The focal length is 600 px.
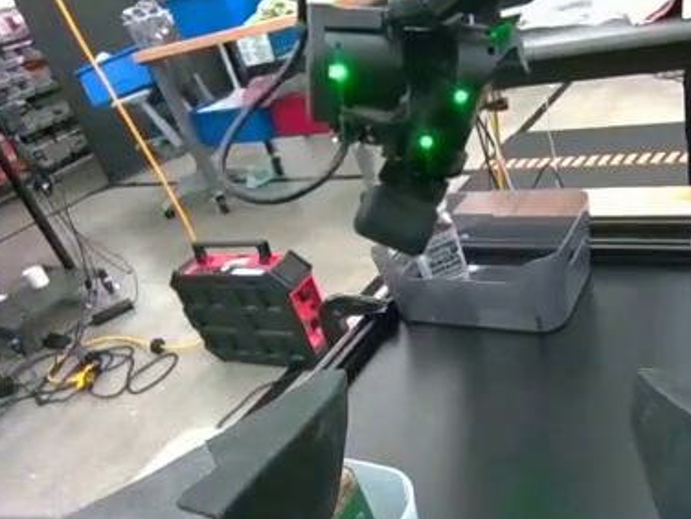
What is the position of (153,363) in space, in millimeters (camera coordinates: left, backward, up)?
(770, -2552, -428)

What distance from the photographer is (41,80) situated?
5.794 m

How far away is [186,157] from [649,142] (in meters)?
3.427

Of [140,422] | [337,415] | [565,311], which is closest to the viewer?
[337,415]

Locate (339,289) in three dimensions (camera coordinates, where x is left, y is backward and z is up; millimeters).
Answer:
(18, -2563, -131)

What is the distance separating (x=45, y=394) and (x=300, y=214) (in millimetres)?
1539

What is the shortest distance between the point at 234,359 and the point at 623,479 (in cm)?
208.3

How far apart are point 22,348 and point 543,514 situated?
3185 millimetres

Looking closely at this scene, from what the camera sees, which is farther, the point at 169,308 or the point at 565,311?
the point at 169,308

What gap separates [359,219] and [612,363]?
237 mm

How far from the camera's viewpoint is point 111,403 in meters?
2.382

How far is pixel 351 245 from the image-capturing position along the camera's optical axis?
2.912 meters

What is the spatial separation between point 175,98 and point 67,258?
3.599ft

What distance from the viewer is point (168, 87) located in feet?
12.104

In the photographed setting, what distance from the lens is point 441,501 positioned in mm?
401

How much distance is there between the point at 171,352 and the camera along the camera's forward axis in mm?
2594

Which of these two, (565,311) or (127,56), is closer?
(565,311)

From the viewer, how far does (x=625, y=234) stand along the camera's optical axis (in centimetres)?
60.0

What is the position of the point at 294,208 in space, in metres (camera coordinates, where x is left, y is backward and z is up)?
(0.282, -3.620, 0.293)

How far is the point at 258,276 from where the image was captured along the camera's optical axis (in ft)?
6.484

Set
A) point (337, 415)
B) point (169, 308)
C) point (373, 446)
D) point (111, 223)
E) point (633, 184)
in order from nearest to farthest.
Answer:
point (337, 415)
point (373, 446)
point (633, 184)
point (169, 308)
point (111, 223)

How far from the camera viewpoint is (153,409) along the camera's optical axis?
225.3 cm

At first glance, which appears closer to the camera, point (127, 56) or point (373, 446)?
point (373, 446)
